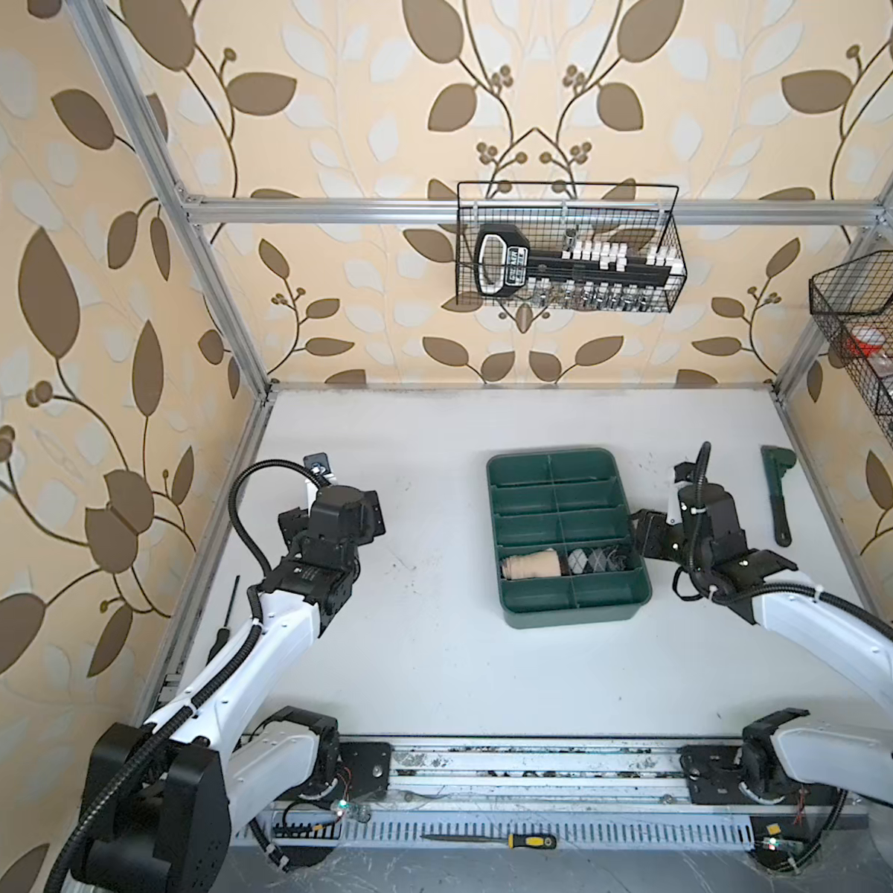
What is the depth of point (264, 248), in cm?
100.6
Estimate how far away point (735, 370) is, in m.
1.23
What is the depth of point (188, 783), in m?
0.39
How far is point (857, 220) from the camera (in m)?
0.94
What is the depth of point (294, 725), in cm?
65.4
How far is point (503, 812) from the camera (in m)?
0.73
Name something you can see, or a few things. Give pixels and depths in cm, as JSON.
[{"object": "black socket set holder", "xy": [505, 261], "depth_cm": 84.9}, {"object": "red capped jar", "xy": [866, 341], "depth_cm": 82.1}, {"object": "yellow black handled knife", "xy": [531, 840], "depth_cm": 69.6}, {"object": "green handled tool", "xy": [775, 461], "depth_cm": 107.3}]
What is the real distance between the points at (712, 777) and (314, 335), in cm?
103.7
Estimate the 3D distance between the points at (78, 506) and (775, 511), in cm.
110.9
